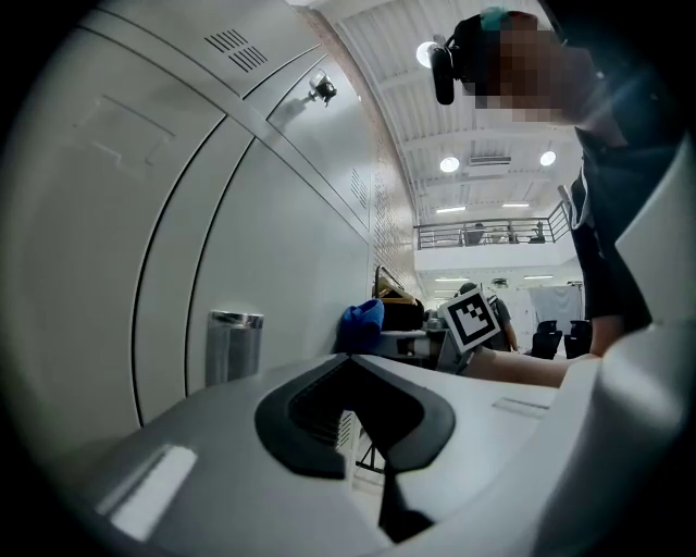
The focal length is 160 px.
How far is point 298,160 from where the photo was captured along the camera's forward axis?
15.6cm

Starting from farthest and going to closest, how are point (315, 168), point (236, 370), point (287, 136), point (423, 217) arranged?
point (423, 217)
point (315, 168)
point (287, 136)
point (236, 370)

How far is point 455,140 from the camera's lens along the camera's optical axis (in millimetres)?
3087

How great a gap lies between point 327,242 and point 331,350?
13.7cm

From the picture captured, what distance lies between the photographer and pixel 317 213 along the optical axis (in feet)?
0.604

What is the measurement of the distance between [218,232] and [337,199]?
0.176 meters

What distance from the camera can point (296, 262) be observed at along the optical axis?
15.3 cm

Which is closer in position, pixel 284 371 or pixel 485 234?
pixel 284 371

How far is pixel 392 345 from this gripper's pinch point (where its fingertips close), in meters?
0.123

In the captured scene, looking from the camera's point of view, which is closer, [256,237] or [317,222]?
[256,237]

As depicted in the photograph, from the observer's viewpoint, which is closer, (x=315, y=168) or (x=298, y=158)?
(x=298, y=158)

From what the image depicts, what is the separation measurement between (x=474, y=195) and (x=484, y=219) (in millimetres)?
850

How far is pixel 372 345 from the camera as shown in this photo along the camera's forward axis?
8.55 inches

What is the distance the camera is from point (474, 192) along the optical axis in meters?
4.100

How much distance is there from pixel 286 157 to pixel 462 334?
0.284 m

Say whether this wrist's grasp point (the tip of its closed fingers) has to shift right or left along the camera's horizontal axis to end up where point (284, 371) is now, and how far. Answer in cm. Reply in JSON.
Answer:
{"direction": "left", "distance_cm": 4.4}

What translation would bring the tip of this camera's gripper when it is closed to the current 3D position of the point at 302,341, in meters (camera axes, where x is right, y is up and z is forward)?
(-0.053, -0.011, 0.044)

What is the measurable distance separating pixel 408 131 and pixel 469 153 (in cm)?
180.3

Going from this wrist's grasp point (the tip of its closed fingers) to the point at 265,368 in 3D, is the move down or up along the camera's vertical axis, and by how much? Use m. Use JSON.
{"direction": "down", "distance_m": 0.021}

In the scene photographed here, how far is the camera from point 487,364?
157mm

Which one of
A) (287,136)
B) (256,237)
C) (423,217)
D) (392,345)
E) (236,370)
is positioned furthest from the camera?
(423,217)

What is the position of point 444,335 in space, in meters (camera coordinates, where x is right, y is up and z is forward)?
(0.122, -0.076, 0.185)

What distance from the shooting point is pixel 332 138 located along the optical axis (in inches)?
8.72

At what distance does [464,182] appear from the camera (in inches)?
155.47

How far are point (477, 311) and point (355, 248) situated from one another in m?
0.203

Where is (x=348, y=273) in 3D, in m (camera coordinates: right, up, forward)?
(0.001, 0.004, 0.245)

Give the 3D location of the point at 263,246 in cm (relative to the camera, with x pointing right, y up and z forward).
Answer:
(-6.7, 2.4, 12.2)
